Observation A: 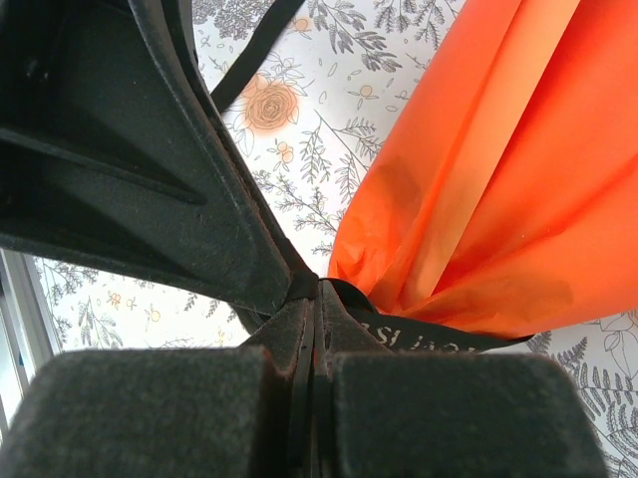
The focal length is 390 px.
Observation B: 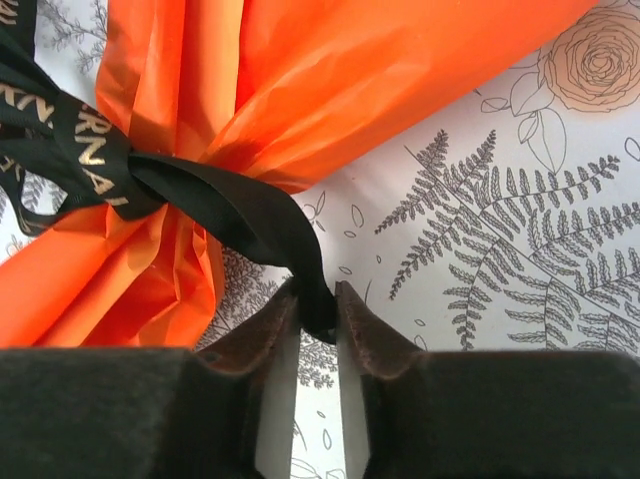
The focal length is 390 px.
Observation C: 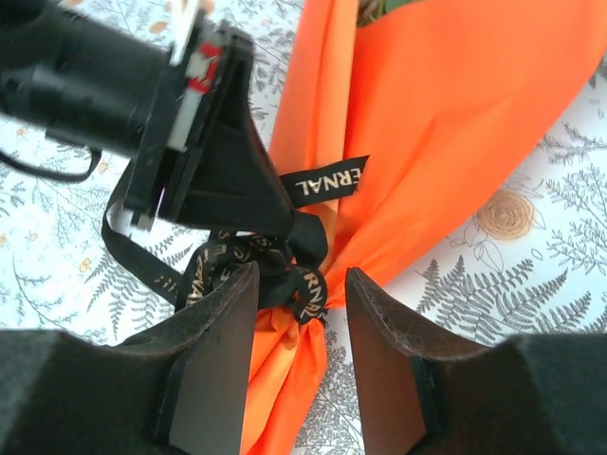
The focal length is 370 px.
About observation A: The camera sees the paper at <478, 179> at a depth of 8.0 in.
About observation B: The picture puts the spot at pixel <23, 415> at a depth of 1.2 in.
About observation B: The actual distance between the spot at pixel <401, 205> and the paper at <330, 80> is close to 2.5 in.
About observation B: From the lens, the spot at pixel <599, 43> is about 5.8 in away.
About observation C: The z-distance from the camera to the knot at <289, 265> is 9.0 in.
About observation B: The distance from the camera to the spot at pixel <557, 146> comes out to 5.9 in.
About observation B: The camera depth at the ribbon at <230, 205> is 4.9 in.
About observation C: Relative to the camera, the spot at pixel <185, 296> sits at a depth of 9.4 in.
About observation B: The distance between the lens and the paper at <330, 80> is 4.6 in.
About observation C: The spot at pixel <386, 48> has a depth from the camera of 11.0 in.
